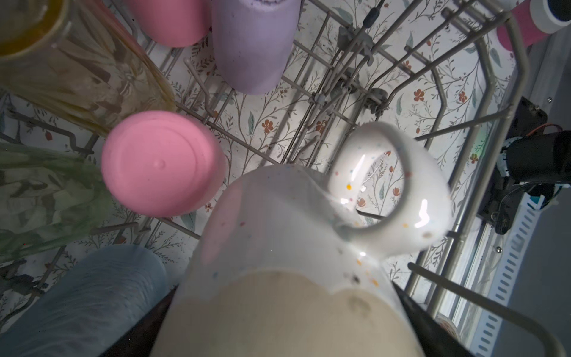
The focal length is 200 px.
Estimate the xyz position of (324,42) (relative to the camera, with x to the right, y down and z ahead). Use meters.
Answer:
(0.055, -0.182, 0.287)

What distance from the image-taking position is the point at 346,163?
0.276 ft

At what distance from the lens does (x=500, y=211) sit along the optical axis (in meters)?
0.306

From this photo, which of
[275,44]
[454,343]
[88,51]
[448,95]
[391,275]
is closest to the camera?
[454,343]

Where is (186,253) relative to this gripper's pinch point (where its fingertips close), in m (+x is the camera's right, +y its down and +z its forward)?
(-0.122, 0.036, 0.154)

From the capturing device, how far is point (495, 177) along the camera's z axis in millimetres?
310

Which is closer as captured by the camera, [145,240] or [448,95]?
[145,240]

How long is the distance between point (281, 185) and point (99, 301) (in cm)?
14.6

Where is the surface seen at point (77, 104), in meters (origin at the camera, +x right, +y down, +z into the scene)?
(-0.122, -0.041, 0.116)

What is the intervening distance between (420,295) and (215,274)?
348mm

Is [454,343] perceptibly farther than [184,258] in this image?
No

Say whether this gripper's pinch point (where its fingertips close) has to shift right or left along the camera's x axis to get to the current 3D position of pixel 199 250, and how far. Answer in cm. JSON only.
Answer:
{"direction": "left", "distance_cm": 3.1}

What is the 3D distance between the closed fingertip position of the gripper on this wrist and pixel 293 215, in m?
0.046

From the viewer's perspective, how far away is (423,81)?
0.308m

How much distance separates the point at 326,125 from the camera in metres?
0.280

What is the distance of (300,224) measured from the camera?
0.066m

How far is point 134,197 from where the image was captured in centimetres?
11.3

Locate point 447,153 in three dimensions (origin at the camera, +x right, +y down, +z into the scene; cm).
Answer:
(25.1, -3.7, 31.0)

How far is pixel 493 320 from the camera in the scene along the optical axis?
309mm

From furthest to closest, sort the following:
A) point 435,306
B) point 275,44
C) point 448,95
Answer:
point 448,95 > point 275,44 > point 435,306

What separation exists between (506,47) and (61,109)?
56.4cm

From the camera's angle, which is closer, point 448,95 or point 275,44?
point 275,44

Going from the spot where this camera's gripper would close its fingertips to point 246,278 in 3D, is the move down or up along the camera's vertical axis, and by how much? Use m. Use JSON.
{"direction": "up", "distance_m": 0.026}

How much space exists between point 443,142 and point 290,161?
243 mm

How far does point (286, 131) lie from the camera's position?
27.4 centimetres

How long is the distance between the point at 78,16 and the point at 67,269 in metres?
0.262

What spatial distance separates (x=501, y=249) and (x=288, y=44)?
42.2cm
